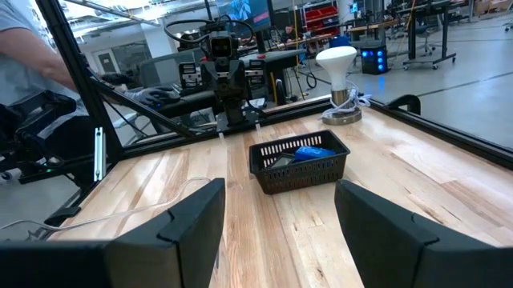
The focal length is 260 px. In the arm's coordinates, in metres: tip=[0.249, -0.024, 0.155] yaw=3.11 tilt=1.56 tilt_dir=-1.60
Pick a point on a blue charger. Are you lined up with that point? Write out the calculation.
Blue charger: at (307, 153)
Spot straight below the gripper: below the picture
Offset right in the picture ≈ 0.048 m
Offset up in the picture ≈ 0.309 m
Picture right, in the arm's axes = (cos(yaw), sin(yaw)) = (cos(3.11), sin(3.11)) = (-1.000, 0.032)
Picture up, in the arm's axes = (-sin(yaw), cos(yaw)) = (-0.032, -1.000)
Move = offset right * picture right + offset up * picture up = 0.048 * (-1.000, 0.032) + 0.309 * (-0.032, -1.000) = (-0.058, -0.307) m
New position = tip + move = (0.249, -0.024) + (-0.058, -0.307) = (0.191, -0.331) m
Length of the move = sqrt((-0.058)^2 + (-0.307)^2) = 0.312 m
Lined up (within 0.02 m)? 0.312 >= 0.02, so no
